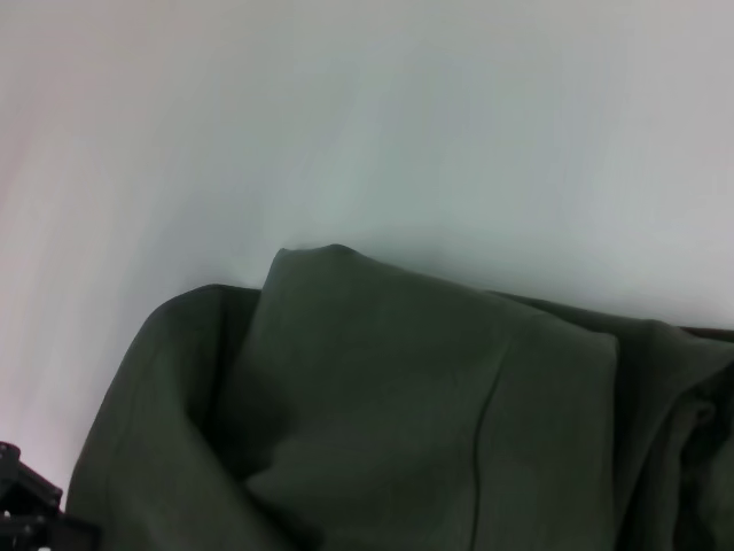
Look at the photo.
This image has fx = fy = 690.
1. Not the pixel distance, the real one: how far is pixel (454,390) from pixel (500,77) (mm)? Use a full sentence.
Going straight from pixel (454,390) to pixel (500,77) covers 178 millimetres.
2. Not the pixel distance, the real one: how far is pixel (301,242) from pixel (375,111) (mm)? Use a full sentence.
Going straight from pixel (301,242) to pixel (375,111) covers 82 millimetres.
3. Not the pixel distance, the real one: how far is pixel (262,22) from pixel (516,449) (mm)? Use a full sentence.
Going straight from pixel (262,22) to pixel (516,449) covers 333 millimetres.
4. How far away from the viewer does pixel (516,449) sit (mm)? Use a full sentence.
In this image, the depth of pixel (516,449) is roughly 226 millimetres.
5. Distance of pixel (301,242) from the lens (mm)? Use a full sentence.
The camera sees pixel (301,242) at a depth of 381 millimetres.
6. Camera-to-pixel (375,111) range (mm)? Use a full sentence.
The distance from the camera to pixel (375,111) is 381 millimetres.
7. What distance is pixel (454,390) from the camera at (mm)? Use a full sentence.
Measured from the camera, pixel (454,390) is 242 millimetres away.
